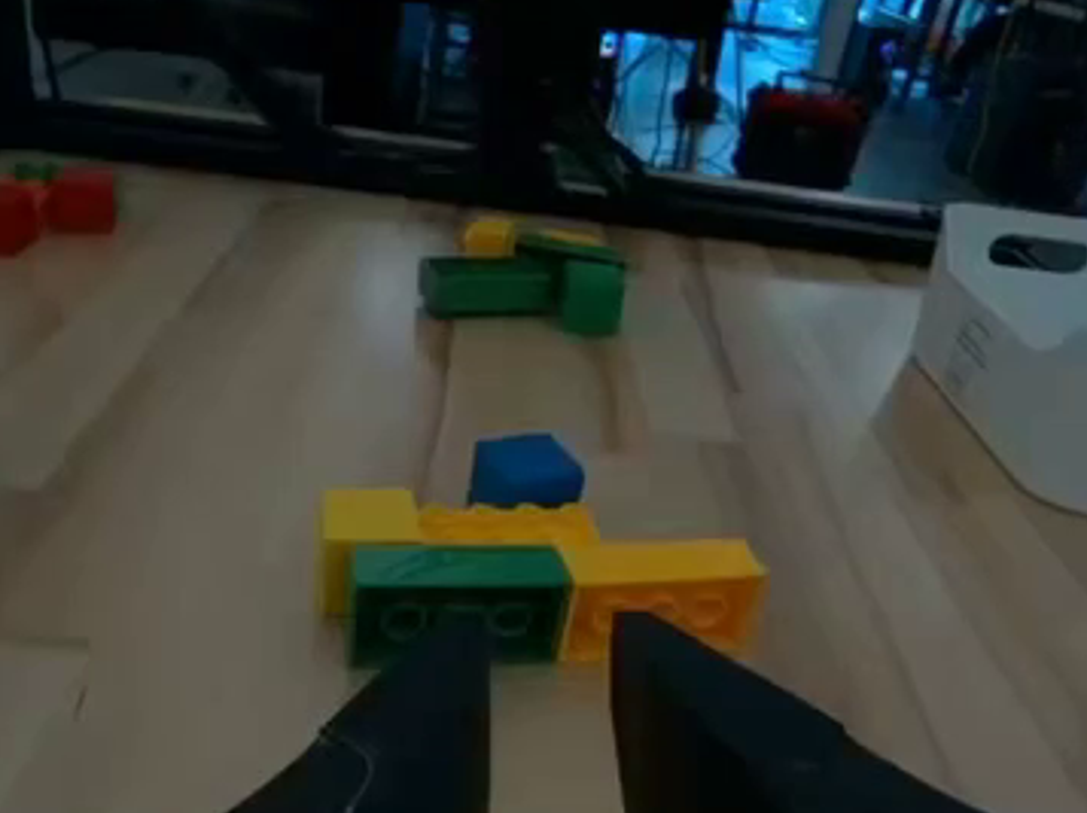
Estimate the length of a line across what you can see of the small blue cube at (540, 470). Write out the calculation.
True size ≈ 3.8 cm
Edge pixels: (473, 470), (580, 470)
Size in pixels = 580 - 473 = 107 px
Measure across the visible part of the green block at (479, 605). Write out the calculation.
True size ≈ 6.3 cm
Edge pixels: (351, 605), (567, 605)
Size in pixels = 567 - 351 = 216 px
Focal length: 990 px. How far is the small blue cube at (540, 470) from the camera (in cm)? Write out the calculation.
Distance from the camera = focal length · true size / size in pixels = 990 · 3.8 / 107 = 35.2 cm
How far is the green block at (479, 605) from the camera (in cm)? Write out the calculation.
Distance from the camera = focal length · true size / size in pixels = 990 · 6.3 / 216 = 28.9 cm
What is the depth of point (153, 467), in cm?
37.3
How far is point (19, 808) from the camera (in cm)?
24.0
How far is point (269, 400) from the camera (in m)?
0.428
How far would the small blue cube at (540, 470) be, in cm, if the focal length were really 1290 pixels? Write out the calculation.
Distance from the camera = focal length · true size / size in pixels = 1290 · 3.8 / 107 = 45.8 cm
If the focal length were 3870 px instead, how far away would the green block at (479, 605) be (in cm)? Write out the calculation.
Distance from the camera = focal length · true size / size in pixels = 3870 · 6.3 / 216 = 112.9 cm
